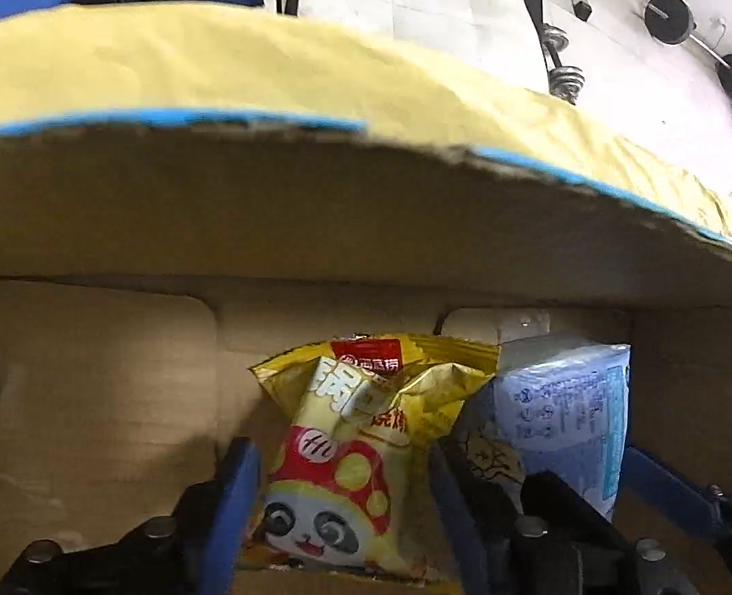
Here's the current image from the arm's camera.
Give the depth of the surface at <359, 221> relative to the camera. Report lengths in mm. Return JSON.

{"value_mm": 81}

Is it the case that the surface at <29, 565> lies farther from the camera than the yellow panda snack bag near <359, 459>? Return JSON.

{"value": false}

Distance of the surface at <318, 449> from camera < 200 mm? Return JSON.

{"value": true}

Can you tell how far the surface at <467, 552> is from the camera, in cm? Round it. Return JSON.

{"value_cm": 8}

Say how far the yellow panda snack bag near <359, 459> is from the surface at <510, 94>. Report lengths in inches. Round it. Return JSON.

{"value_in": 7}

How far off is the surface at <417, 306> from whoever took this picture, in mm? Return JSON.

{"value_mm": 163}

